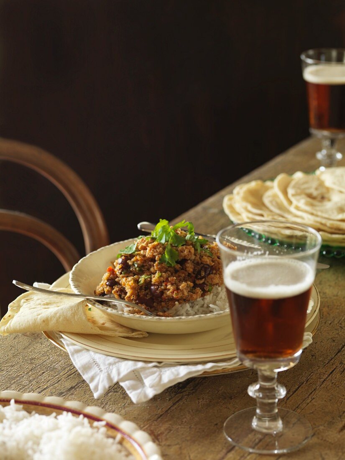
1. How wide does the hand have to open to take the flat leaf herb sprig? Tell me briefly.
About 0.049 m.
2. Which sits closer to the camera, the glass of beer @ 268,323 or the flat leaf herb sprig, in this frame? Answer in a sentence.
The glass of beer is closer.
3. Check the length of the glass of beer @ 268,323. Tell me briefly.
Probably 0.192 m.
4. longest dimension the white serving plate @ 172,342
Tell me briefly.
Maybe 0.248 m.
5. Longest side of the flat leaf herb sprig — how long? Tell me briefly.
About 0.090 m.
6. The white cloth napkin @ 137,370 — depth? Tell me briefly.
Looks like 0.829 m.
